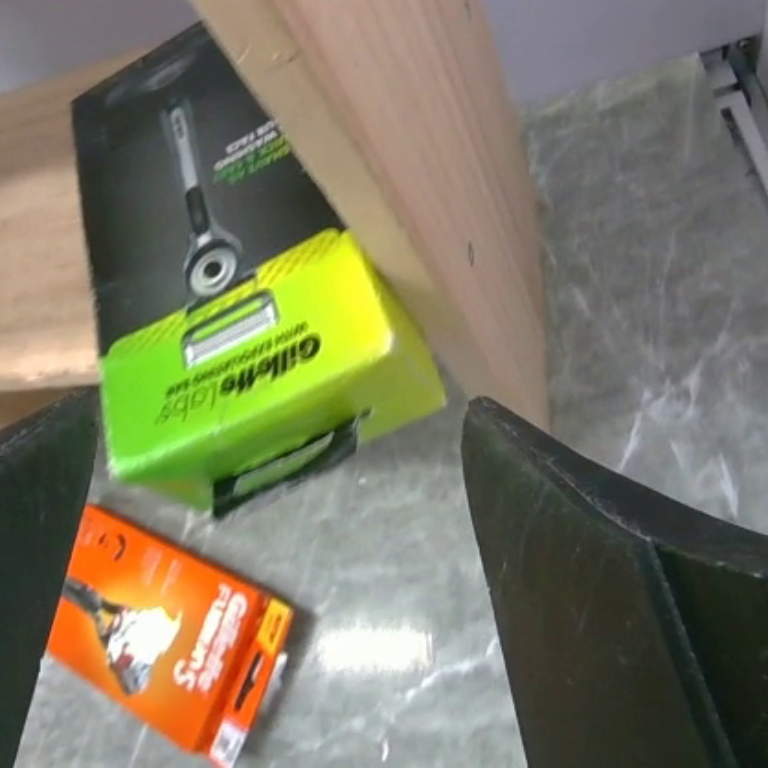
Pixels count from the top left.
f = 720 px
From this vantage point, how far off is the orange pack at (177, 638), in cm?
About 45.7 cm.
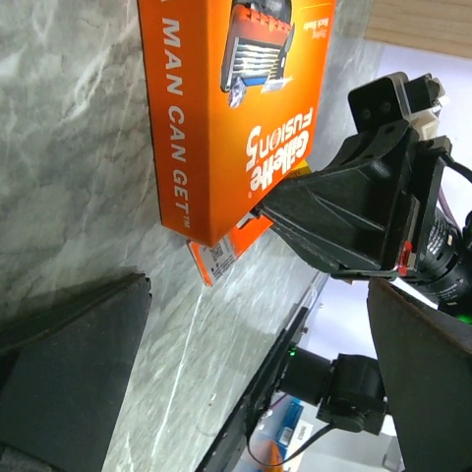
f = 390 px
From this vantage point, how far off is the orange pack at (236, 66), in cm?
About 11.9 cm.
